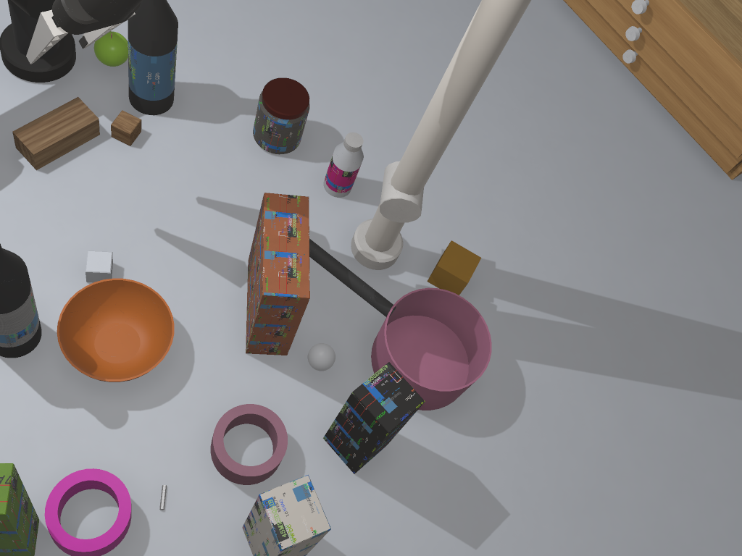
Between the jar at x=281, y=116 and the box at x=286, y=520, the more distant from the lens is the jar.
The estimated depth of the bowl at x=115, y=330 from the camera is 1.3 meters.
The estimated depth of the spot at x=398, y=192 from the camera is 1.3 meters.
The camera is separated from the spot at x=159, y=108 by 1.5 meters.
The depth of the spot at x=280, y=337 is 1.3 meters.
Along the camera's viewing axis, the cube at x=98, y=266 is 1.3 meters out.
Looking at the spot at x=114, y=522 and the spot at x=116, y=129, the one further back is the spot at x=116, y=129.
